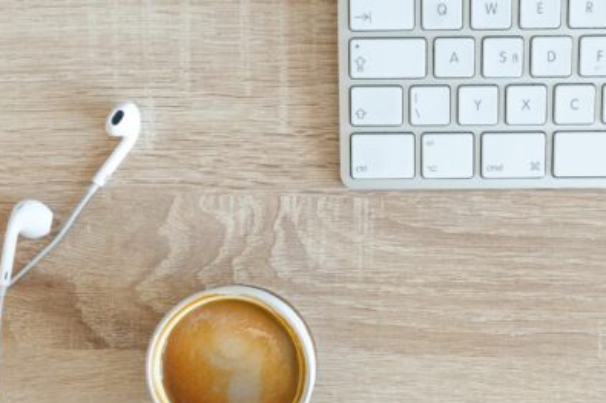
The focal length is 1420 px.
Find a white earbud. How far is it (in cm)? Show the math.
Location: (126, 135)
Edges: (103, 186), (132, 101)
Apparent span = sqrt((132 - 103)**2 + (186 - 101)**2) = 90 px
Actual span ~ 3.4 cm
Distance = focal length * actual span / apparent span = 1420 * 3.4 / 90 = 53.6 cm
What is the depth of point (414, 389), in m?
0.56
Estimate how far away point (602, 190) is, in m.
0.55
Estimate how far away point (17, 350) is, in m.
0.56
